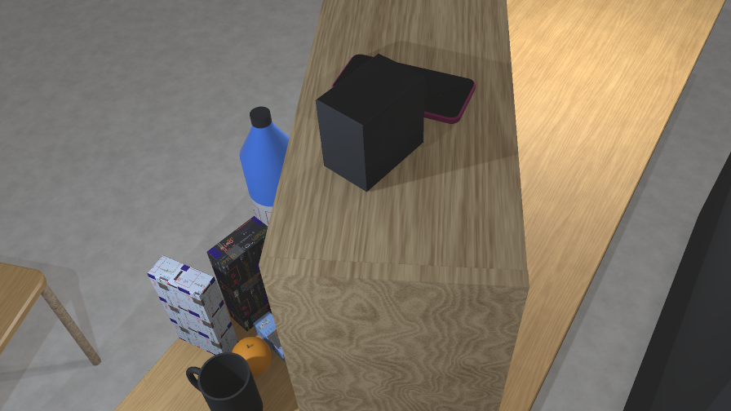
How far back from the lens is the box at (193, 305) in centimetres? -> 95 centimeters
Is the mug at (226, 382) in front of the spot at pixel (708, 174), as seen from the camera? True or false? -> True
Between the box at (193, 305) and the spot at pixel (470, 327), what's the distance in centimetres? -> 49 centimeters
